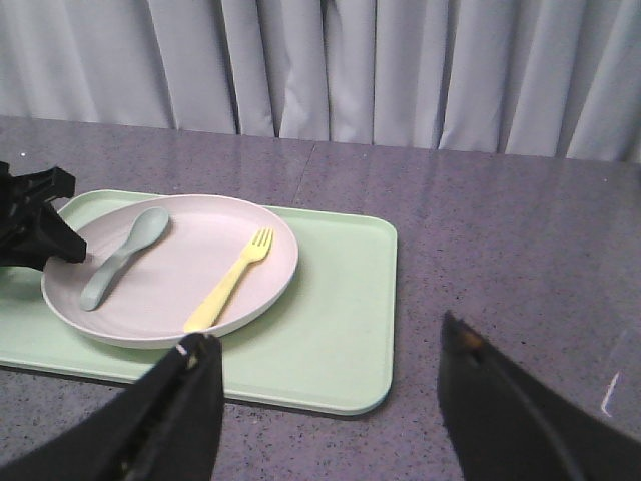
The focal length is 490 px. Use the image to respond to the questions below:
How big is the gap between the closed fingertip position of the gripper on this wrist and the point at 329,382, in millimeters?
265

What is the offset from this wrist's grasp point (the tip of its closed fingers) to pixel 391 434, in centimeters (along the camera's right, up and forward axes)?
(4.5, -10.7, 21.7)

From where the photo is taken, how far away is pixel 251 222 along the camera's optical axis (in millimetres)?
545

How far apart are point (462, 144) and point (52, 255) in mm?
562

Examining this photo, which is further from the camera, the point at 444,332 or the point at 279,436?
the point at 279,436

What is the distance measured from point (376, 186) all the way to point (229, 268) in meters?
0.247

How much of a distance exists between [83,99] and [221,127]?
0.765 ft

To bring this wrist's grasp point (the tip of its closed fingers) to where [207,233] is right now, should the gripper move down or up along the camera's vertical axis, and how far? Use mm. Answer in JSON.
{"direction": "up", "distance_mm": 27}

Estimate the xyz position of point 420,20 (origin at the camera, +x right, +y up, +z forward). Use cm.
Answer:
(12.8, 27.9, 65.8)

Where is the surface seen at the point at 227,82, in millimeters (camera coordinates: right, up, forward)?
(-154, 235, 786)

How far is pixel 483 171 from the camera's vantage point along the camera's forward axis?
689mm

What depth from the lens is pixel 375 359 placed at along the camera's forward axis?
388 millimetres

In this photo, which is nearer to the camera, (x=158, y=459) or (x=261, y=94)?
(x=158, y=459)

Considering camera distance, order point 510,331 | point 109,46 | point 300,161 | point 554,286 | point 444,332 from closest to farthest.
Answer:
1. point 444,332
2. point 510,331
3. point 554,286
4. point 300,161
5. point 109,46

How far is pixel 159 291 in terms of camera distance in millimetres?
456

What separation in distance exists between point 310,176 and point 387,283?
25.2 cm

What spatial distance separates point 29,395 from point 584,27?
723 millimetres

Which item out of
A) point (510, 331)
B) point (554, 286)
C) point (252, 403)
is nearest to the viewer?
point (252, 403)

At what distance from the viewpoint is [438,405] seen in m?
0.355

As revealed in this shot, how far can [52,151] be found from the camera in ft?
2.418

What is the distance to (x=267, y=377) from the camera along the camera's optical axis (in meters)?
0.372

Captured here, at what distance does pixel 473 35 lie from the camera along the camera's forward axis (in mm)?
647

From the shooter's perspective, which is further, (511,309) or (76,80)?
(76,80)

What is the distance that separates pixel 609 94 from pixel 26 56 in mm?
869

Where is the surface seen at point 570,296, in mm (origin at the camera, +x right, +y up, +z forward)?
(229, -61, 459)

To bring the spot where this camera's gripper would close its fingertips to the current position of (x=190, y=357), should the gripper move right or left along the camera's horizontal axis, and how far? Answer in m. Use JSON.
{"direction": "left", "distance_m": 0.027}

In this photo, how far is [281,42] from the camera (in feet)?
2.378
